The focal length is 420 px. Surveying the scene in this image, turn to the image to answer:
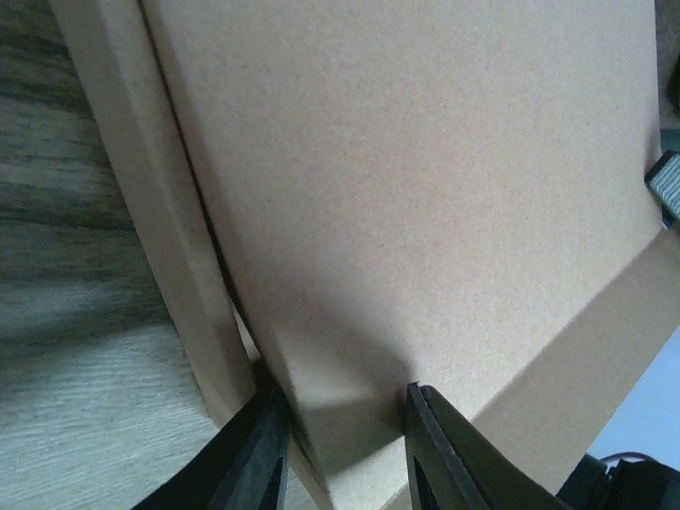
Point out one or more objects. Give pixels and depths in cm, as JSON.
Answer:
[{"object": "box", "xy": [425, 191], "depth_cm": 10.2}]

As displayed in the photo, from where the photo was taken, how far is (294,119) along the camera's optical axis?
7.7 centimetres

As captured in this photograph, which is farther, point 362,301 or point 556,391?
point 556,391

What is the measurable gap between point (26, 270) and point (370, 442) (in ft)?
0.267

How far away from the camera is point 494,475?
5.6 centimetres

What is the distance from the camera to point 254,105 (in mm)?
72

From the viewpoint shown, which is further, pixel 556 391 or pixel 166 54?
pixel 556 391

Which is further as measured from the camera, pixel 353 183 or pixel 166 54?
pixel 353 183

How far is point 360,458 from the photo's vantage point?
0.095m

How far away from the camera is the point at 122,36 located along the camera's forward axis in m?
0.061

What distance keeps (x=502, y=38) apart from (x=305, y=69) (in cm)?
6.6

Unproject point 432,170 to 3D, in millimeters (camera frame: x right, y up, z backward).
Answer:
(22, 22, -103)

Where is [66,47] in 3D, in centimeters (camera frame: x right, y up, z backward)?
(-5.2, 3.9, -7.7)

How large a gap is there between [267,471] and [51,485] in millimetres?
62

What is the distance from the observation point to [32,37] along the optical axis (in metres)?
0.073

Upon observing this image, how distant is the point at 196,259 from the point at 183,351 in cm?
5.1

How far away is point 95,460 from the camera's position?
0.346 ft

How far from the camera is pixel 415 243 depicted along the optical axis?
10.2cm
